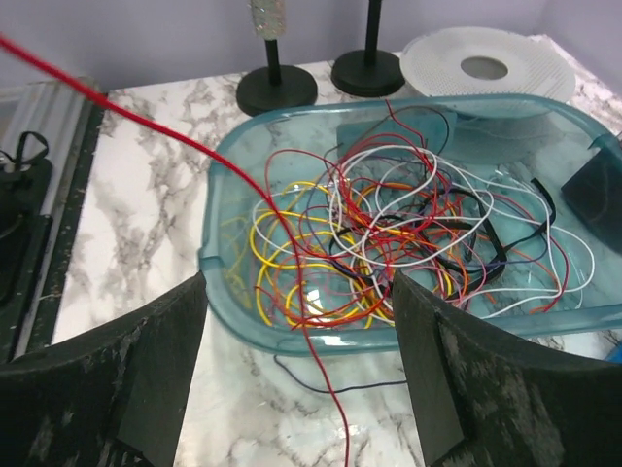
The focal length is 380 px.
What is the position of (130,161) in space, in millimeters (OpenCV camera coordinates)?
(-225, -91, 467)

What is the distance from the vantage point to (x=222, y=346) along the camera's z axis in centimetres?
32.2

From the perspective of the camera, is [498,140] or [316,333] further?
[498,140]

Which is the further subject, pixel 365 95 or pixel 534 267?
pixel 365 95

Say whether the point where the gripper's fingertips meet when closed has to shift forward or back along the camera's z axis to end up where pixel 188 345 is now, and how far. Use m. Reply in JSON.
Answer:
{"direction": "back", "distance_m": 0.022}

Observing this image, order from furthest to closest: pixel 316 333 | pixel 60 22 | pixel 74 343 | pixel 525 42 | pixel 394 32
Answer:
pixel 394 32 → pixel 60 22 → pixel 525 42 → pixel 316 333 → pixel 74 343

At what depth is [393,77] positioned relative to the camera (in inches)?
21.03

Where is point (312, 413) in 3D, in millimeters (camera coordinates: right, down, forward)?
(-1, 135, 288)

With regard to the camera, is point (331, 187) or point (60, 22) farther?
point (60, 22)

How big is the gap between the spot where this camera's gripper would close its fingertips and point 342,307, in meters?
0.182

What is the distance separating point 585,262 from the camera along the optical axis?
35.5 cm

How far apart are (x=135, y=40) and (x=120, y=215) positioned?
0.301 metres

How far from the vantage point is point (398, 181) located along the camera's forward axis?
1.377ft

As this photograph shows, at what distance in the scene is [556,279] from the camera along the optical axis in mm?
342

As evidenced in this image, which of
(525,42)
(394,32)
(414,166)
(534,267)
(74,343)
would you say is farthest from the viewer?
(394,32)

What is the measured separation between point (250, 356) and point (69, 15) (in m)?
0.527

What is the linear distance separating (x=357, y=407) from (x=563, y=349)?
17.9 centimetres

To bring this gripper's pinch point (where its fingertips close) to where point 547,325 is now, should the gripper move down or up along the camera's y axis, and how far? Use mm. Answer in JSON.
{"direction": "down", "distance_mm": 36}

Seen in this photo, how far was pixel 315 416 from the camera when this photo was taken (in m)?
0.287

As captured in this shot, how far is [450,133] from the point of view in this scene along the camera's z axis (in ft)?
1.309

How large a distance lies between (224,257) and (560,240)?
319 mm

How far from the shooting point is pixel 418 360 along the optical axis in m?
0.114

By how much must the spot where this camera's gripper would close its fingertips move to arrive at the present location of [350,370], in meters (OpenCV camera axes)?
(0.036, 0.089, 0.158)

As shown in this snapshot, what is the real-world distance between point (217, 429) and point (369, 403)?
11.7cm

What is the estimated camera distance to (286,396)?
296 mm

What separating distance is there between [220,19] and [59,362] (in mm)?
594

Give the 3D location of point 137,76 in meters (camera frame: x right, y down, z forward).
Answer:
(-0.276, -0.249, 0.592)
